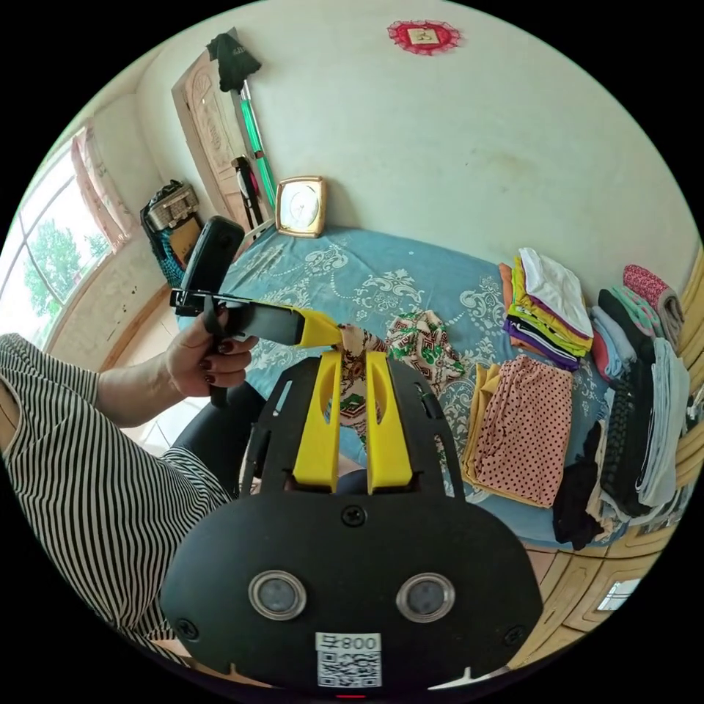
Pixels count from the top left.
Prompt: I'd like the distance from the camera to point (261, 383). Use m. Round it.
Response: 0.59 m.

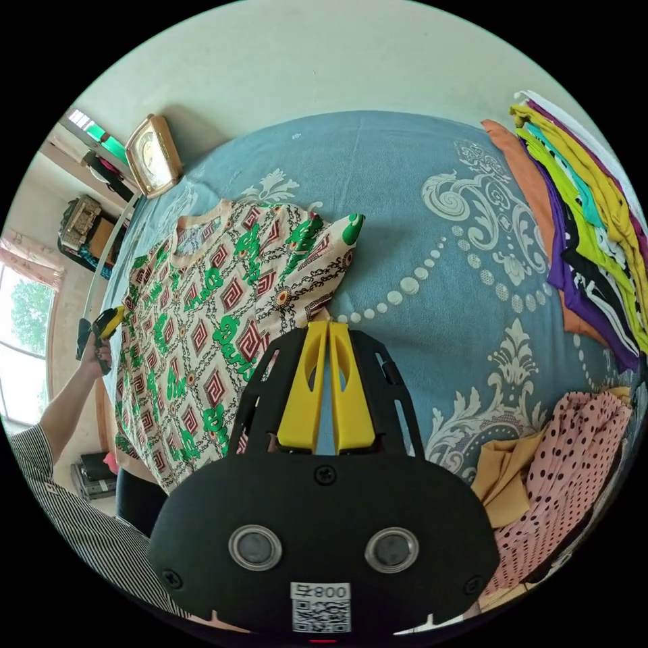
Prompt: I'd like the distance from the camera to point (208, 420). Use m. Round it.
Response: 0.21 m.

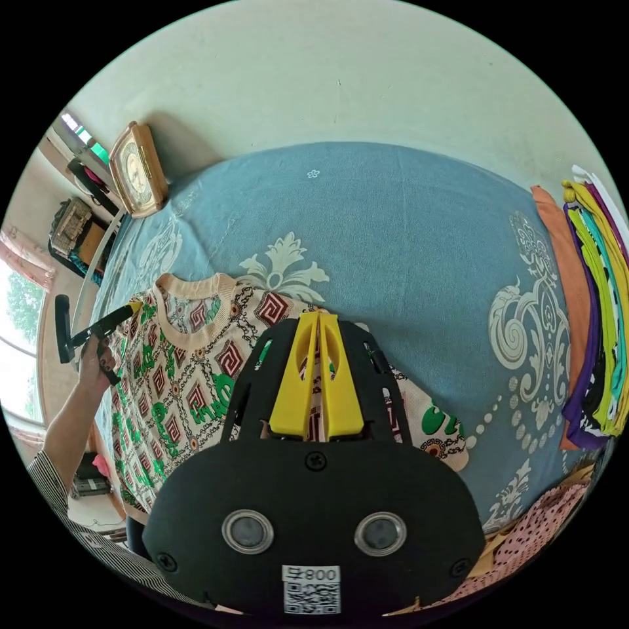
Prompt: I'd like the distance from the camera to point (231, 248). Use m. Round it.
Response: 0.25 m.

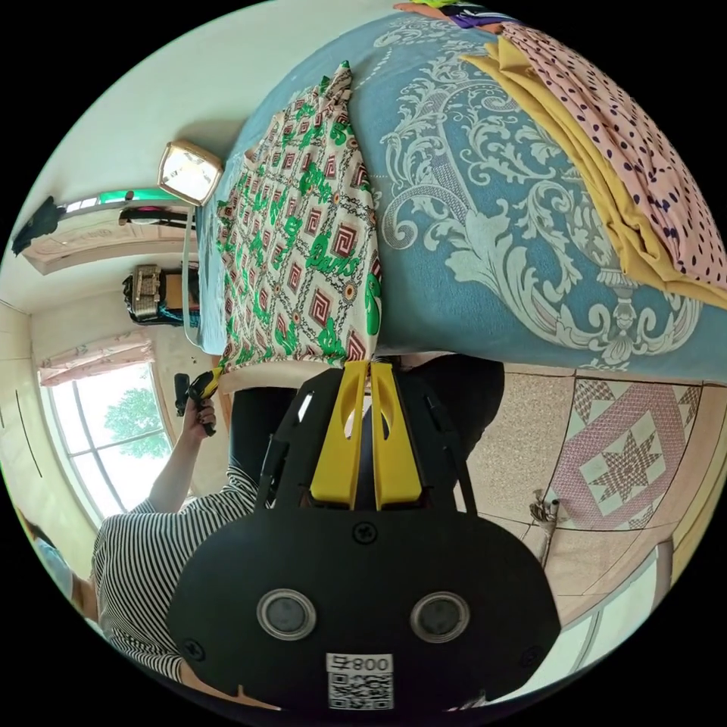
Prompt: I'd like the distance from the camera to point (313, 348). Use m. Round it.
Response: 0.27 m.

